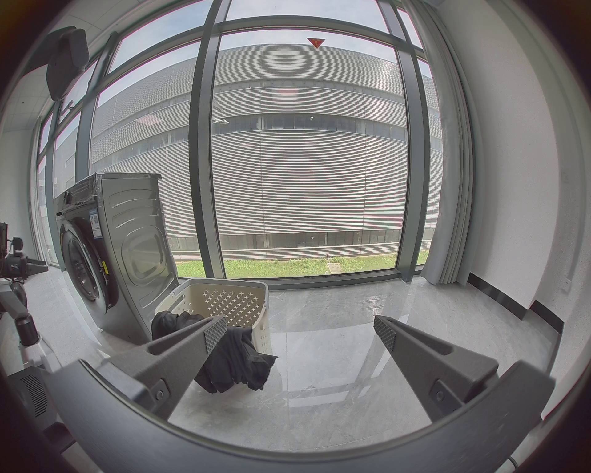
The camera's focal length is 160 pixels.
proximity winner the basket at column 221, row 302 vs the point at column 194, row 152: the basket at column 221, row 302
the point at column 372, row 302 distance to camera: 0.942 m
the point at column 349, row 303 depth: 0.952 m
